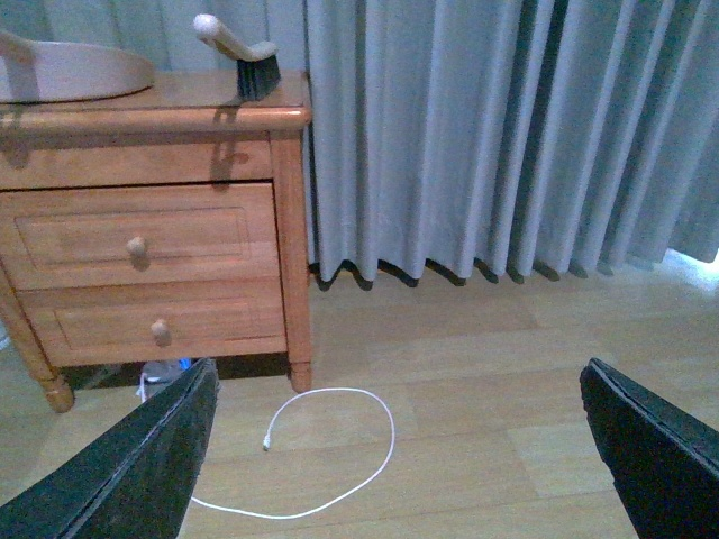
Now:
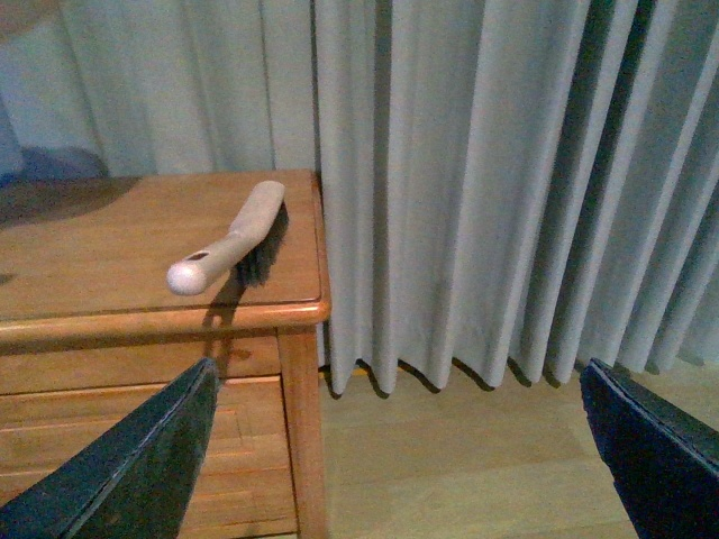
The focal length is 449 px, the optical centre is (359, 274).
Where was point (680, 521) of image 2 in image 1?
on the gripper
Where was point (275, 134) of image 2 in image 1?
hidden
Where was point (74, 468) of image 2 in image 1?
on the gripper
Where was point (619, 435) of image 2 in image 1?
on the gripper
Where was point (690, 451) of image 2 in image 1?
on the gripper
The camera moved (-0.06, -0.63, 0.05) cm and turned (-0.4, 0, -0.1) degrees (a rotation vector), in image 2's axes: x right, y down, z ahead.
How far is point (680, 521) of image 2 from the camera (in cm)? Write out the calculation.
In image 1: it moves with the camera, so can't triangulate
Depth ≈ 7.4 cm
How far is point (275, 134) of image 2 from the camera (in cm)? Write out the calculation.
In image 1: hidden, so can't triangulate
Depth ≈ 71.4 cm
